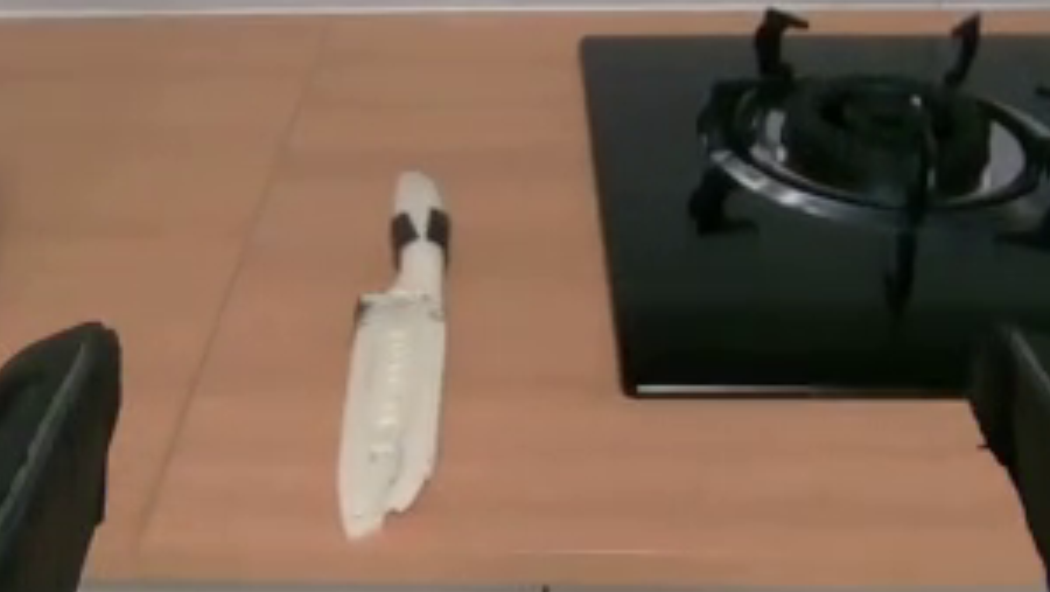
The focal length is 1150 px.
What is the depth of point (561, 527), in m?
0.468
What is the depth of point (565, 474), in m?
0.489
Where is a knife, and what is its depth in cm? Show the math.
Pixel: (390, 418)
Endpoints: (352, 352), (443, 360)
Span in the image = sqrt((443 - 352)^2 + (360 - 352)^2) = 91 px
Real span ≈ 4.3 cm
Depth = focal length * real span / span in the image = 1150 * 4.3 / 91 = 54.3 cm
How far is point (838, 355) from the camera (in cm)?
53.1
